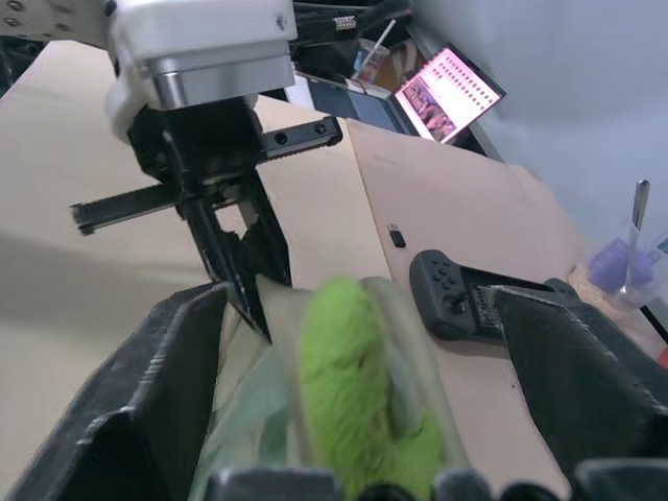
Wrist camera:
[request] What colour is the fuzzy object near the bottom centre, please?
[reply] Bright green
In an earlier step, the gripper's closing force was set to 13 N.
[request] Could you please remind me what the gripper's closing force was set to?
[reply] 13 N
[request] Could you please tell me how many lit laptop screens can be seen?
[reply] One
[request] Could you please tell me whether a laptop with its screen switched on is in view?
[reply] Yes, a laptop with a lit screen is in view.
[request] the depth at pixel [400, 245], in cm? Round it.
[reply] 47 cm
